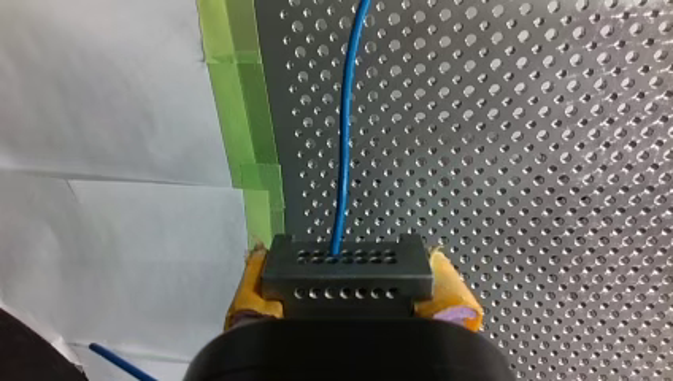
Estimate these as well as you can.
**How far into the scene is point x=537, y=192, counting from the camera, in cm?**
42 centimetres.

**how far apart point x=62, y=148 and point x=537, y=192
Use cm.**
It's about 47 centimetres.

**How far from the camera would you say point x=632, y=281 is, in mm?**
It's 445 millimetres away.

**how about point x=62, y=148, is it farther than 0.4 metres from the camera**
Yes

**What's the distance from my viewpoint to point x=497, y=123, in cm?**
40 centimetres.

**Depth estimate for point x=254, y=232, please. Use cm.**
About 49 centimetres from the camera.

